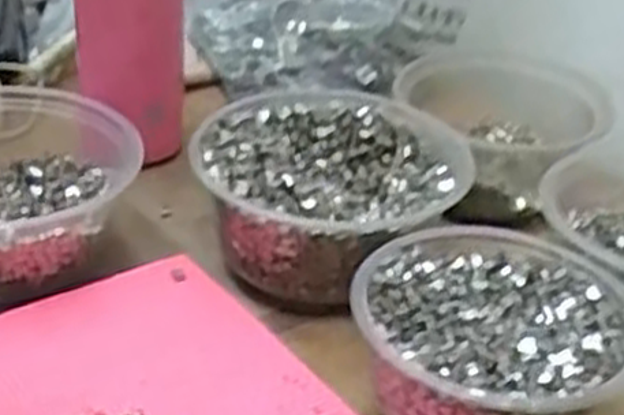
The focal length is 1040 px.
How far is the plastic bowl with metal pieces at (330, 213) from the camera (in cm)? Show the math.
Edge pixels: (192, 171), (474, 171)
True size ≈ 14.6 cm
Size in the image = 474 - 192 = 282 px
Distance from the camera = focal length · true size / size in the image = 1040 · 14.6 / 282 = 53.8 cm
